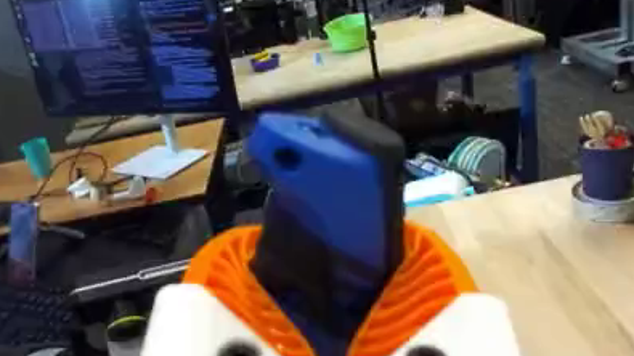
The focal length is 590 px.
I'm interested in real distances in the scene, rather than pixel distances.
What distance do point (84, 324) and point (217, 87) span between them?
129.8cm

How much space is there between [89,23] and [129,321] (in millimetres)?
1456

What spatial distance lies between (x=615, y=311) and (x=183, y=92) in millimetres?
1219

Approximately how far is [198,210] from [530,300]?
1.052m

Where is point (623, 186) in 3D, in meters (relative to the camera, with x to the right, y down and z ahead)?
(0.416, 0.012, 0.800)

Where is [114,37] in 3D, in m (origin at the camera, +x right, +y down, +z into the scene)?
(-0.534, -0.371, 1.557)

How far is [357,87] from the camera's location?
7.485 ft

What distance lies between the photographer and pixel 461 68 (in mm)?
2326

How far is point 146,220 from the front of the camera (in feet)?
5.062

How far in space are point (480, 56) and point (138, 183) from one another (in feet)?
4.632

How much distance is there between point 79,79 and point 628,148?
1404mm

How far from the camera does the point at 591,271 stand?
0.718 metres

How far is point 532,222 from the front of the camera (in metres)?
0.843

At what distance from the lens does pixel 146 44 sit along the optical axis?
5.060ft

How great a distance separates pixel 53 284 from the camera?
0.930 meters

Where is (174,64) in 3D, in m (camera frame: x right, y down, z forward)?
(-0.376, -0.298, 1.548)

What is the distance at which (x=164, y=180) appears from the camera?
5.450 feet

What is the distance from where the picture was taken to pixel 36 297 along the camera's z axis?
2.893 ft
